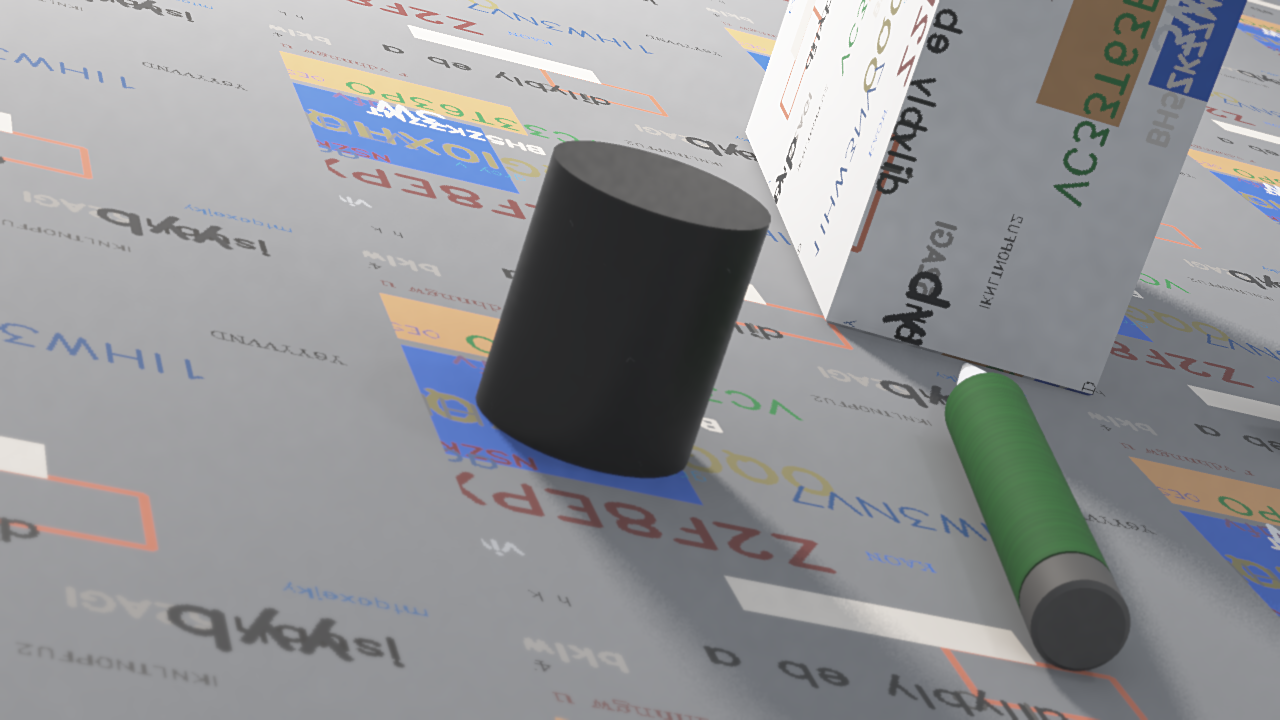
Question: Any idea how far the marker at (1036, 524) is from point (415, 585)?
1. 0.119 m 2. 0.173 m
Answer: 1

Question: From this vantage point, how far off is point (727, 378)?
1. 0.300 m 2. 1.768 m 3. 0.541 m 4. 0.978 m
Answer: 3

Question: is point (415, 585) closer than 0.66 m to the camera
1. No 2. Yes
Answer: 2

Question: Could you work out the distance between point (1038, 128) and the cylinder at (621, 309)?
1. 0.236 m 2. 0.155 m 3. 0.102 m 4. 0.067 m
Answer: 2

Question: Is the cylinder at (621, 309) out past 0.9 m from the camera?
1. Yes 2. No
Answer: 2

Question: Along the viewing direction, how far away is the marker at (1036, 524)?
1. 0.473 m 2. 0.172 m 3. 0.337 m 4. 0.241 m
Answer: 1

